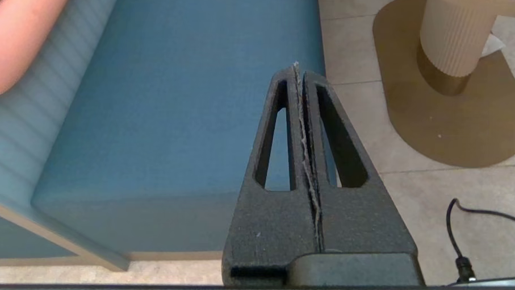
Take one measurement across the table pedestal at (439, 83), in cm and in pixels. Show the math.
True span ≈ 41.1 cm
Opposite edges: (387, 102), (505, 61)
Apparent span = √((505 - 387)² + (102 - 61)²) = 125 px
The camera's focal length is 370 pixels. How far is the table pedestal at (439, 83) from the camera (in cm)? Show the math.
Distance = focal length × true span / apparent span = 370 × 41.1 / 125 = 121.7 cm
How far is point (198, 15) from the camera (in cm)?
85.7
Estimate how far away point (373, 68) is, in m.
1.254
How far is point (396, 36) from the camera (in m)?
1.326
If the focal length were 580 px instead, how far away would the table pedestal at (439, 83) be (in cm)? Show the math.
Distance = focal length × true span / apparent span = 580 × 41.1 / 125 = 190.7 cm
